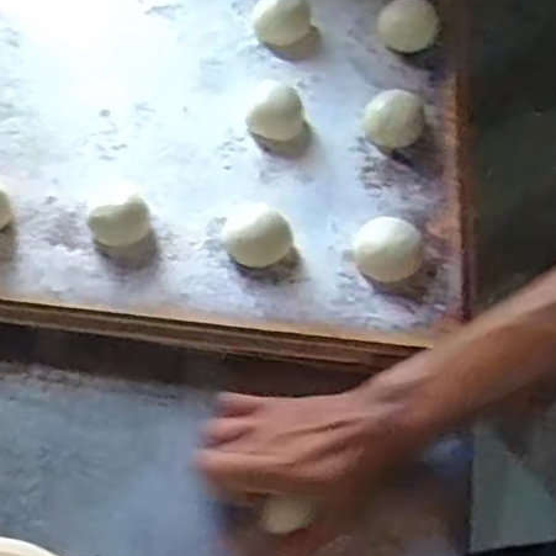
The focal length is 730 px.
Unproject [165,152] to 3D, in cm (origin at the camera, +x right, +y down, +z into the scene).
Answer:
(-8.6, -9.2, 56.6)

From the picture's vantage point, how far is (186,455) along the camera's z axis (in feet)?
1.56

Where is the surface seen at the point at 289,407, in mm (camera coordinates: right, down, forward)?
(7, 85, 479)

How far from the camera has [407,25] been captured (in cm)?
62.7

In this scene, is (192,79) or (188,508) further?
(192,79)

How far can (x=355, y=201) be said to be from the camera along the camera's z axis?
56.6cm

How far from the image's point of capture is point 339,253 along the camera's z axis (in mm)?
541

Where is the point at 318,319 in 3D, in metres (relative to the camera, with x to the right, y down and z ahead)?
(0.026, 0.030, 0.509)

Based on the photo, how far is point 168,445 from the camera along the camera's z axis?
18.76 inches

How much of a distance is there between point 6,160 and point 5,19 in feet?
0.47

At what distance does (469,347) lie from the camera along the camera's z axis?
17.69 inches

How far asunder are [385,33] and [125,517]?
0.42 metres

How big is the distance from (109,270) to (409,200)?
0.742 feet

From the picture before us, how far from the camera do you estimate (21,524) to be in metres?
0.44

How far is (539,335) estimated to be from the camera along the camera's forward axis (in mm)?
444

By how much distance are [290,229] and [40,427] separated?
223 millimetres

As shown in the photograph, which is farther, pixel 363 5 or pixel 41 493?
pixel 363 5

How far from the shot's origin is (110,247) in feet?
1.67

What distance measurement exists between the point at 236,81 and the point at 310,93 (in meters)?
0.06

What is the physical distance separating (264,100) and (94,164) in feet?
0.45
